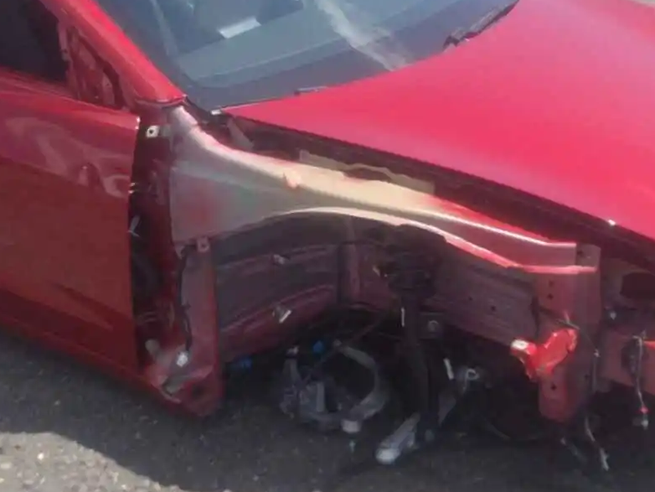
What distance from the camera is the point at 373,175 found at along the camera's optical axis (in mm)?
3123

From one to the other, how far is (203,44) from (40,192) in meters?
0.59

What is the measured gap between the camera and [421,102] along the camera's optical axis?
3.33 meters

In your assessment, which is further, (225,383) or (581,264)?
(225,383)

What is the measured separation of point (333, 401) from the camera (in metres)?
3.59

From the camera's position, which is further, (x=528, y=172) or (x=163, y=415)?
(x=163, y=415)

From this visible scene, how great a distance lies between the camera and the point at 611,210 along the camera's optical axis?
2.95 meters

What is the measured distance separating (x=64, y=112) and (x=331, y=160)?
72cm

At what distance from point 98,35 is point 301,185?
0.71m

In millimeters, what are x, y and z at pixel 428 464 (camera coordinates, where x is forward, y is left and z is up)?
(3397, -264, -574)

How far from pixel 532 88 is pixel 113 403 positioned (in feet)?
4.88

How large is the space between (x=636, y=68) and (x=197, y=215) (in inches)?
54.2

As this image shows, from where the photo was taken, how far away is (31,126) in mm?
3374

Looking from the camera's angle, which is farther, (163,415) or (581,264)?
(163,415)

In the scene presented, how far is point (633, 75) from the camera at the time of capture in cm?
365

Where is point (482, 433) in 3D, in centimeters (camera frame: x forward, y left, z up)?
(352, -42, -51)

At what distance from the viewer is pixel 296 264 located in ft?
11.3

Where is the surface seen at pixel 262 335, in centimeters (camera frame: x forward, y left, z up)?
(347, 18, -24)

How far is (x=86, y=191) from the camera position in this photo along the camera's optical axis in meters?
3.30

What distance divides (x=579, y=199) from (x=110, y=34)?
50.2 inches

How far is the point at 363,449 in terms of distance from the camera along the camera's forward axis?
347cm
